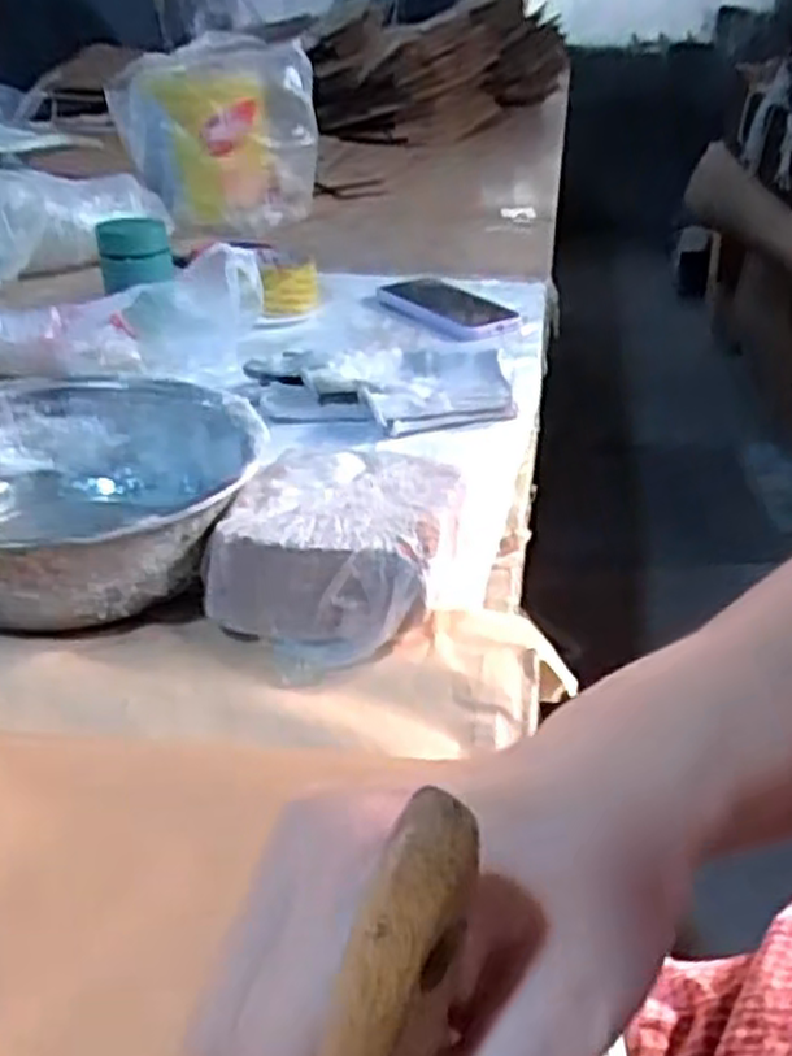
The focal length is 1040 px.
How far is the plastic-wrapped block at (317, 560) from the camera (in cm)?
56.6
